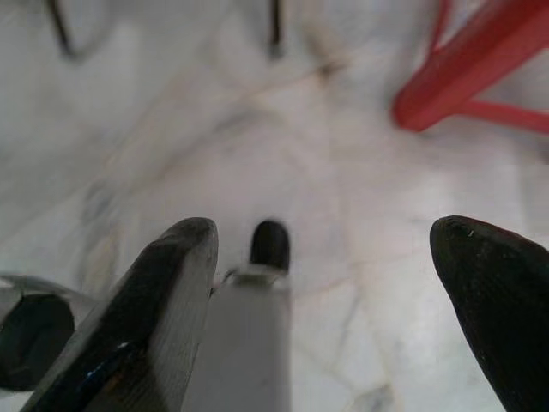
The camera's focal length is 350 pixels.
In camera coordinates, pixel 392,223 has a depth of 0.630 metres.
The actual distance between pixel 392,223 and pixel 418,321 is close to 0.178 metres.
The distance from the camera to pixel 346,207 is 0.641 metres.
From the lens, pixel 116,212 is about 0.670 metres away.
The z-distance from the camera to pixel 418,321 is 0.613 metres.
Seen from the camera, pixel 483,285 lies at a depth of 0.078 metres.
Pixel 68,131 has a depth from the camera of 0.708 metres.
